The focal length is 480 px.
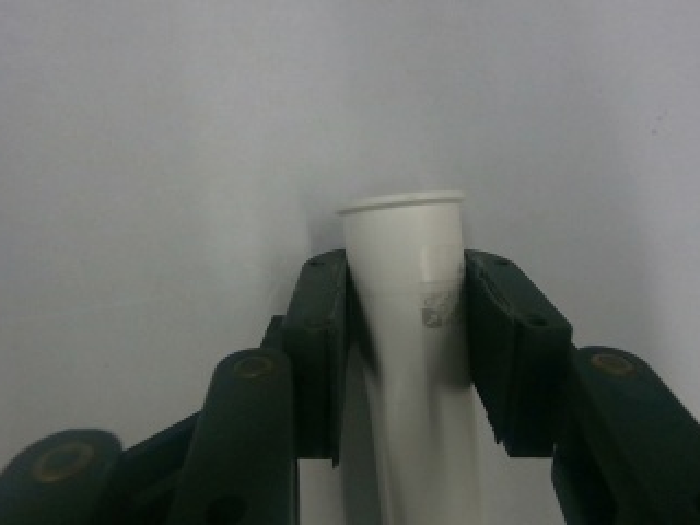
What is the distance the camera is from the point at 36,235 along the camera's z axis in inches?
4.09

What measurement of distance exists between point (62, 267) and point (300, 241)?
0.052 metres

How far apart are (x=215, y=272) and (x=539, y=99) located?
87mm

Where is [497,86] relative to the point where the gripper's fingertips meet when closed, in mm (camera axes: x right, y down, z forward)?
(23, -51, 1)

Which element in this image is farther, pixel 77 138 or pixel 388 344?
pixel 77 138

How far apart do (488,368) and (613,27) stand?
0.309ft

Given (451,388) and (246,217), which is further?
(246,217)

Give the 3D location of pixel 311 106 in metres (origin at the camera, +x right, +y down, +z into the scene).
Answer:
(-0.009, -0.036, 0.109)

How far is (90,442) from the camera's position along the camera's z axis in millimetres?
59

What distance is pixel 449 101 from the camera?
11.2 centimetres

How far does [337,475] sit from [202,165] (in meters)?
0.077

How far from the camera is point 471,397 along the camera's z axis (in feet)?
0.282

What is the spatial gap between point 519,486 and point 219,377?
83mm

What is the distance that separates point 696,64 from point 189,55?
0.124m

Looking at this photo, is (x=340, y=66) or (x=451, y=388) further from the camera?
(x=340, y=66)

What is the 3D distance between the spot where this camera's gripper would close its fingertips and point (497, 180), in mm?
36

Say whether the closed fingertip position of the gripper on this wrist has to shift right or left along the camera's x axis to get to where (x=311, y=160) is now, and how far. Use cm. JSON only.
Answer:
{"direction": "left", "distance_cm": 2.1}

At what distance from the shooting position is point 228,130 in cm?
10.7

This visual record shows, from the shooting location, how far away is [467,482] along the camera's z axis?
84mm

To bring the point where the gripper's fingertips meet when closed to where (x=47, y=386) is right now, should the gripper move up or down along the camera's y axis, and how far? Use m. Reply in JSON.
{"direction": "down", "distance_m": 0.018}

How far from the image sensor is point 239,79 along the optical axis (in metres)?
0.108

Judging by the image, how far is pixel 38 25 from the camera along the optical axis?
0.340 feet

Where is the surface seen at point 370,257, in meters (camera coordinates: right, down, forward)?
(0.004, -0.001, 0.082)

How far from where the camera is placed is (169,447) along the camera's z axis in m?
0.066

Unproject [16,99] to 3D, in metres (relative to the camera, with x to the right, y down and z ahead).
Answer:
(-0.072, -0.035, 0.103)
